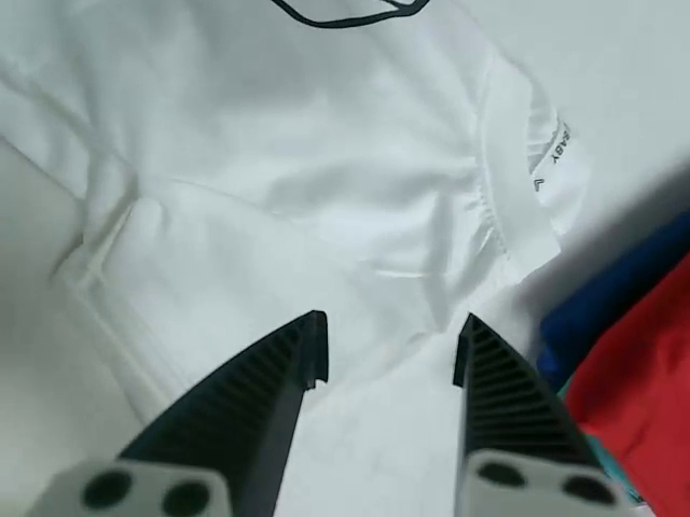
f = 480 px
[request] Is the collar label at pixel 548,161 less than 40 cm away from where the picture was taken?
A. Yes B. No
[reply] A
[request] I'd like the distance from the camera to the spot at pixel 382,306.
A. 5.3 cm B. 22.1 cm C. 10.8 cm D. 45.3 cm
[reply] B
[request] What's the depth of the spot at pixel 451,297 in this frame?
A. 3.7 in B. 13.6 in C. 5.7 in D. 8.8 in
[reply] D
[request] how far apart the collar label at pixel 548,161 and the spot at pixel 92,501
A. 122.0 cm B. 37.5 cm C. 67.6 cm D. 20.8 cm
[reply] D
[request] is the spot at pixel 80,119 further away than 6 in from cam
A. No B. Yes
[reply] B
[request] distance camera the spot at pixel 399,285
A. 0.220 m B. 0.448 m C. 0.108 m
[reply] A
